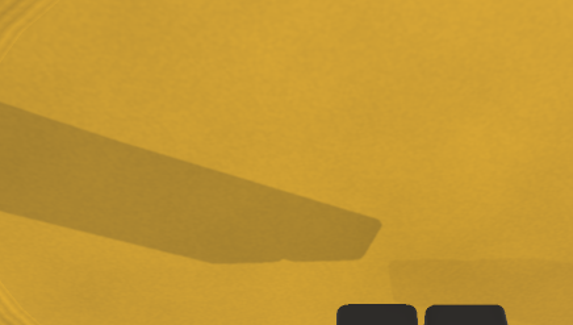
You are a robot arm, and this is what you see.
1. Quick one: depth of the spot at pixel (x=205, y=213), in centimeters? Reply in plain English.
It's roughly 10.6 cm from the lens.
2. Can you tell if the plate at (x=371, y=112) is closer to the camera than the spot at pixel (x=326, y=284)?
Yes
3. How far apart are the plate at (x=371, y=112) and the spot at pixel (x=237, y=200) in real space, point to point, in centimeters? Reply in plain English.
2.4 cm or so.
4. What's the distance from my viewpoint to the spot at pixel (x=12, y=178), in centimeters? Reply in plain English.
10.2 cm or so.
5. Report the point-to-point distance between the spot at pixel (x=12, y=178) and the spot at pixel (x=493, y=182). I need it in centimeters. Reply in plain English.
About 6.3 cm.
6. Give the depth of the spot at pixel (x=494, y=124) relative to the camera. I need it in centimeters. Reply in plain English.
Its depth is about 9.2 cm.
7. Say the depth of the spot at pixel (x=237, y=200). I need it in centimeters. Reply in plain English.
I'd say 10.4 cm.
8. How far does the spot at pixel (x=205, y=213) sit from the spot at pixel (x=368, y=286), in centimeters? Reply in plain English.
About 2.9 cm, straight-line.
